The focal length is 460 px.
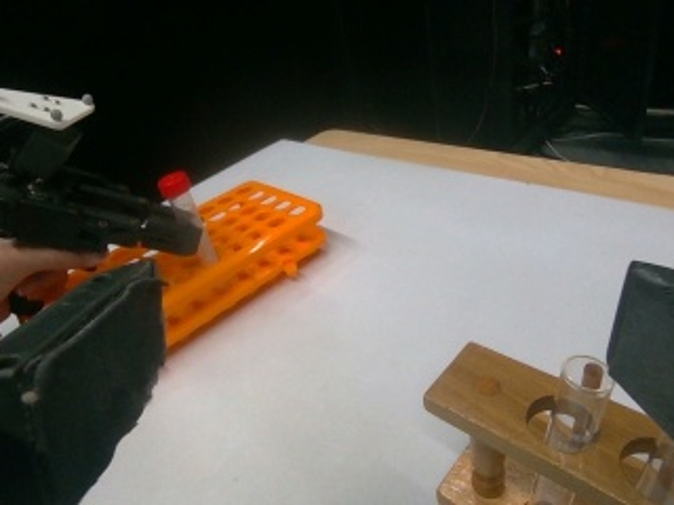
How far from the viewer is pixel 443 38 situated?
4.820 ft

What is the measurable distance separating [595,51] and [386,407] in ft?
6.446

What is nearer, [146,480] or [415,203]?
[146,480]

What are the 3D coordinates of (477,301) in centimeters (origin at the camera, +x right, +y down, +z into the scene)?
(10.2, 3.6, 33.4)

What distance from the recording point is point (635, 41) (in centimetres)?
145.1

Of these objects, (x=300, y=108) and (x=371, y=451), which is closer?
(x=371, y=451)

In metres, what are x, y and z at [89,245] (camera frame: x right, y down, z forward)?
(-0.163, -0.005, 0.300)

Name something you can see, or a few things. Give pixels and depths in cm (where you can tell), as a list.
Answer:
- wooden stand [493, 405]: 16.5 cm
- held tube [188, 203]: 33.1 cm
- orange rack [251, 243]: 37.8 cm
- short glass tube [584, 405]

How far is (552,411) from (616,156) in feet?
6.076

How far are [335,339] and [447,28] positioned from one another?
1.401 metres

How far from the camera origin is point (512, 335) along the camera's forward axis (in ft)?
0.986

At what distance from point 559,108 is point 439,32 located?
778 millimetres

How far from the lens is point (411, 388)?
11.15 inches

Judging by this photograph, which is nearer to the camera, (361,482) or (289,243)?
(361,482)

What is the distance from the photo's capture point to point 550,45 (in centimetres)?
188.0

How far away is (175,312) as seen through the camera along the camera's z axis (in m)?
0.347

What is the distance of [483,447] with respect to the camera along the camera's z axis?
0.186 m

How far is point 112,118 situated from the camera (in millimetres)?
1037
